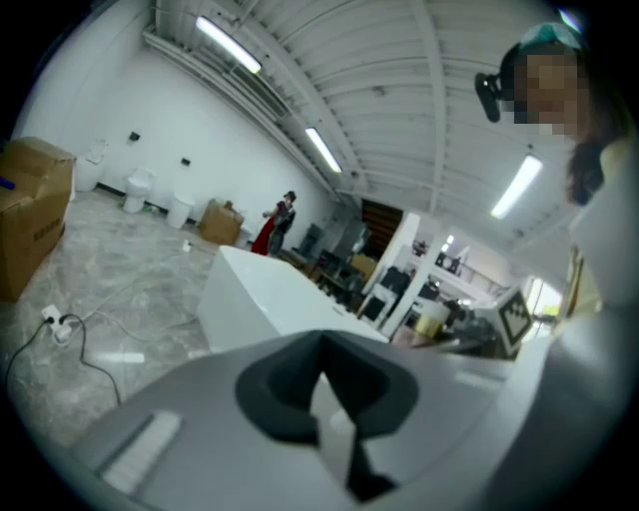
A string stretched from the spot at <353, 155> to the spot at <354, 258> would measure two hundred thirty centimetres.
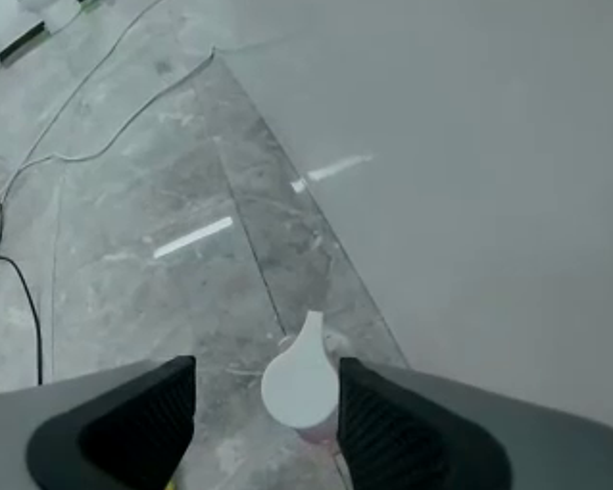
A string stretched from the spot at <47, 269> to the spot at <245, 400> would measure forty-eight centimetres.
